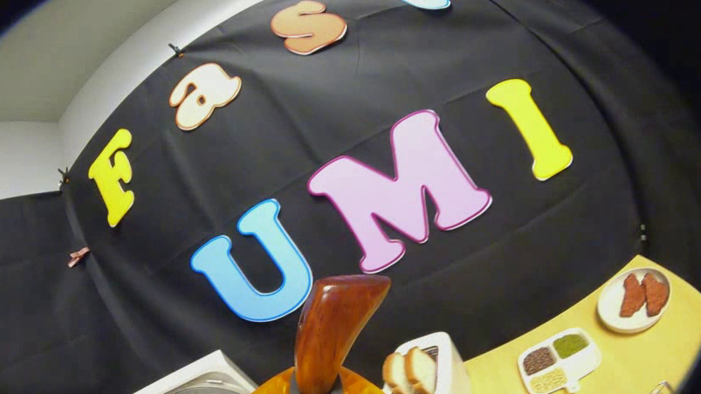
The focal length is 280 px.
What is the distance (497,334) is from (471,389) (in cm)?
23.3

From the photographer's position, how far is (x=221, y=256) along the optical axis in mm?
695

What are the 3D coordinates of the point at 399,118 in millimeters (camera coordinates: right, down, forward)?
(120, -217, 641)

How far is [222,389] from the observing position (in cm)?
29.5

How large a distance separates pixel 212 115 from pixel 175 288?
0.616m

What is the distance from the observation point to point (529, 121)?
59.5 cm

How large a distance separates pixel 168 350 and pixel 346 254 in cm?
72.0

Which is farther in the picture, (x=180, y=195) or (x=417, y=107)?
(x=180, y=195)

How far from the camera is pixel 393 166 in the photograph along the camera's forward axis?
0.641 m

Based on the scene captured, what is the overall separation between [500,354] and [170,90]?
1302 millimetres

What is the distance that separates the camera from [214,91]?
2.315 ft

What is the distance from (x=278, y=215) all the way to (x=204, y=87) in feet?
1.721

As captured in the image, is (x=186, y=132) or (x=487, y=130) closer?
(x=487, y=130)

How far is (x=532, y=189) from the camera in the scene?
592mm

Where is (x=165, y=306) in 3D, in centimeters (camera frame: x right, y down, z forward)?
(-58.6, 37.6, 66.2)

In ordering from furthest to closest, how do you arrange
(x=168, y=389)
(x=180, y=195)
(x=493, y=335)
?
(x=180, y=195), (x=493, y=335), (x=168, y=389)

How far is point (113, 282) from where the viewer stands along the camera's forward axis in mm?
648

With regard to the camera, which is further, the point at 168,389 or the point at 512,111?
the point at 512,111

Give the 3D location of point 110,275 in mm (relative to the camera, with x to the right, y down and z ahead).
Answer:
(-834, 272, 651)

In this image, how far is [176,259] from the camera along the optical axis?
2.275 feet

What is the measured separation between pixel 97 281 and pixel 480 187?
1.270 meters

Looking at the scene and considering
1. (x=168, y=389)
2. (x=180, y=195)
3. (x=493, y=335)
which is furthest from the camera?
(x=180, y=195)

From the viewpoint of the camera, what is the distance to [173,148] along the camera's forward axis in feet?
2.387
